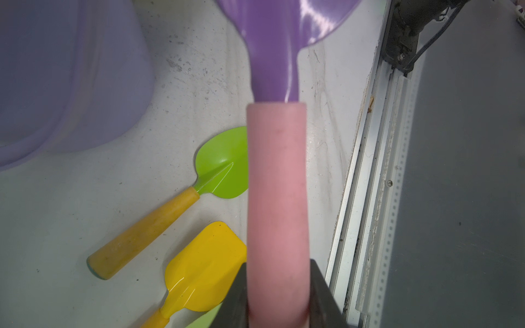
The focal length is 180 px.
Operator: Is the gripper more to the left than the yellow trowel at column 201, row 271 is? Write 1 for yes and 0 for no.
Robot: 0
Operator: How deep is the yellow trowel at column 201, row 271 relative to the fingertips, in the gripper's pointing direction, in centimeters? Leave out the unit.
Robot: 7.1
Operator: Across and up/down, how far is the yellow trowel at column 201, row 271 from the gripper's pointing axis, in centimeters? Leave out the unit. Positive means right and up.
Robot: -7.5, -10.7
